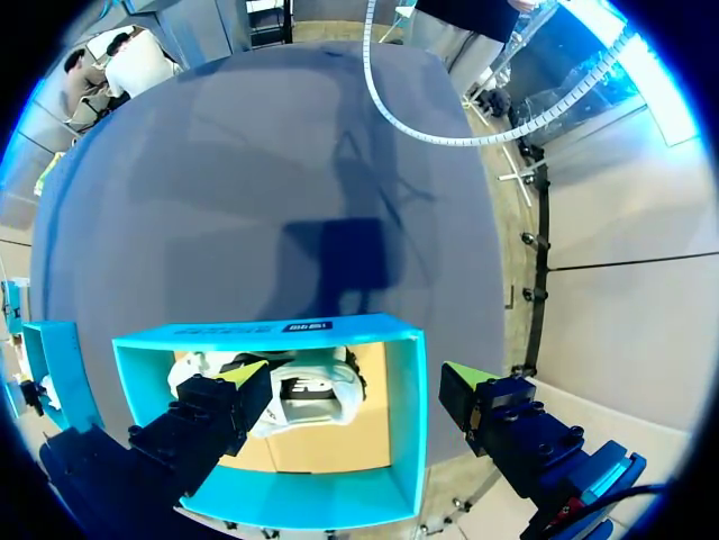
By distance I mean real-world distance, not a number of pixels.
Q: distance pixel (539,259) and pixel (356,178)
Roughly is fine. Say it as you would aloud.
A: sixty inches
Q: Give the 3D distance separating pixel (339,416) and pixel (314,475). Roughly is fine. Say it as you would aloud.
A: nine inches
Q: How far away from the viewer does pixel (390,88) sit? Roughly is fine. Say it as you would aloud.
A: fifteen inches
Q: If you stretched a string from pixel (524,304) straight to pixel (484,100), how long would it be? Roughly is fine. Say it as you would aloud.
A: fifty-nine inches
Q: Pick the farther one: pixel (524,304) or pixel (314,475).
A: pixel (524,304)
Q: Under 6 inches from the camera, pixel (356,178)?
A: no
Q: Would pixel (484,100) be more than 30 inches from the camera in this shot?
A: yes
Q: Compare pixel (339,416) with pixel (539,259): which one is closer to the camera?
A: pixel (339,416)
